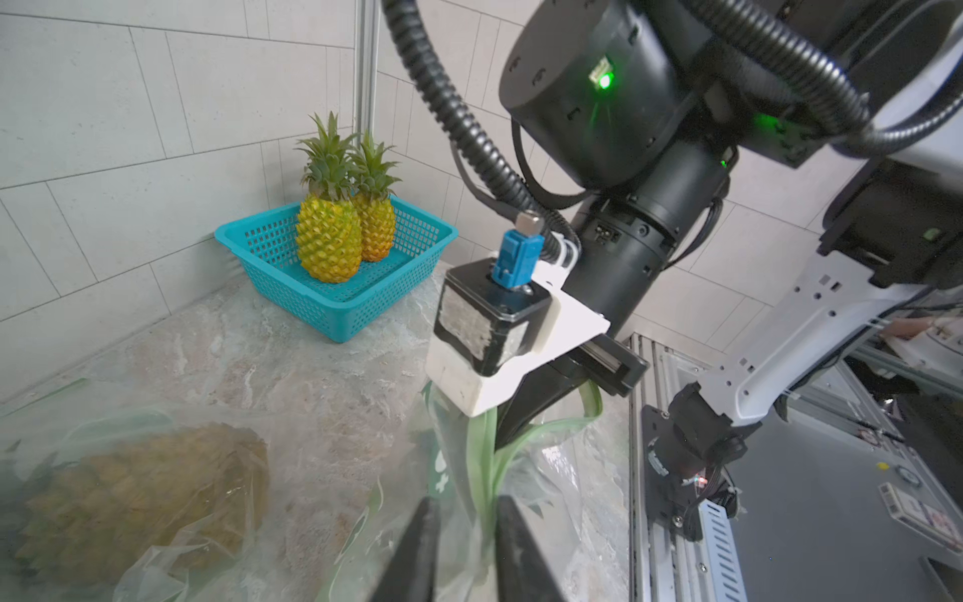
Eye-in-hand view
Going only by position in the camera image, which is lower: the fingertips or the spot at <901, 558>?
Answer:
The spot at <901, 558>.
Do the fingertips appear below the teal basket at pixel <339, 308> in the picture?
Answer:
Yes.
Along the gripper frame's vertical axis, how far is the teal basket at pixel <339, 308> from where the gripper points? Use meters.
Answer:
0.106 m down.
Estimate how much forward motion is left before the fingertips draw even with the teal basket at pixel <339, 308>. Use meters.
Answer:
0.341 m.
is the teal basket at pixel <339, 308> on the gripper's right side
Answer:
No.
